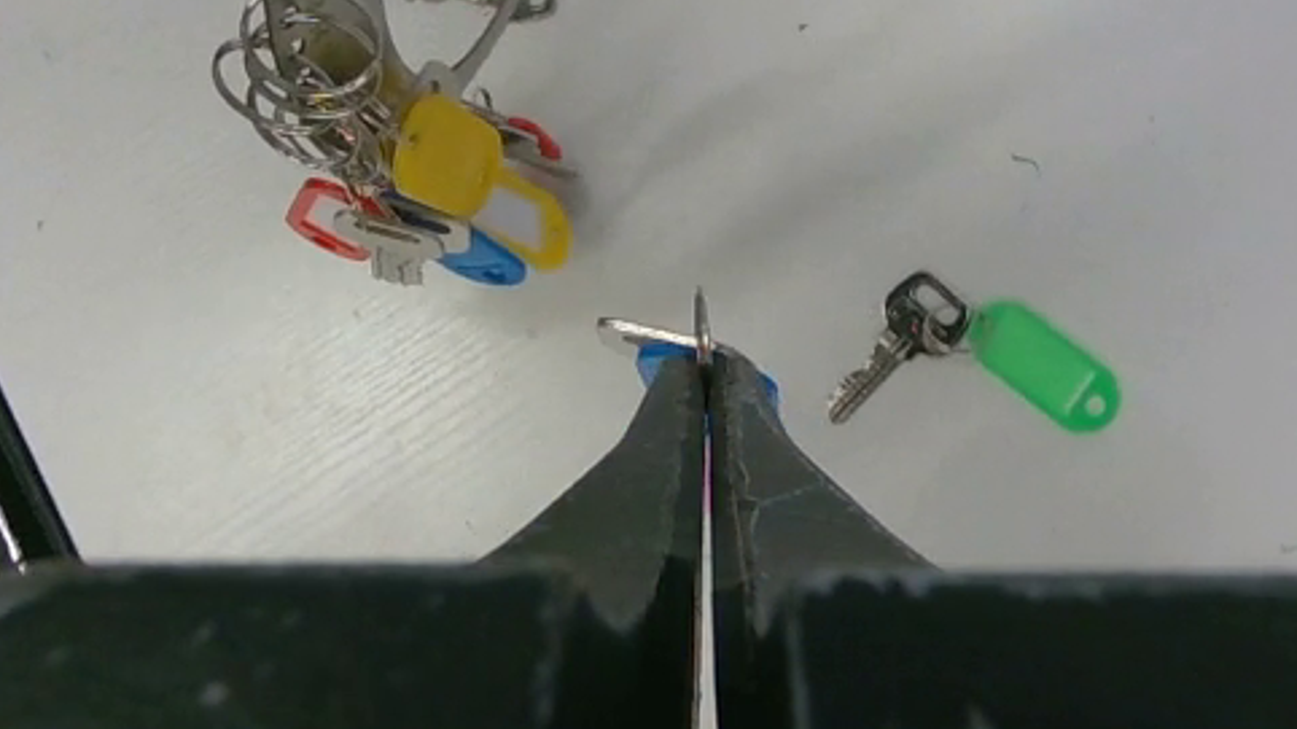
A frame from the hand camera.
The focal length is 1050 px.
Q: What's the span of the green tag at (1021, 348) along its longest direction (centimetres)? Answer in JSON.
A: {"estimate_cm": 4.9}
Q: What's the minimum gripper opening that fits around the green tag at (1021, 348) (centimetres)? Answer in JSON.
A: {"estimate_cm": 2.1}
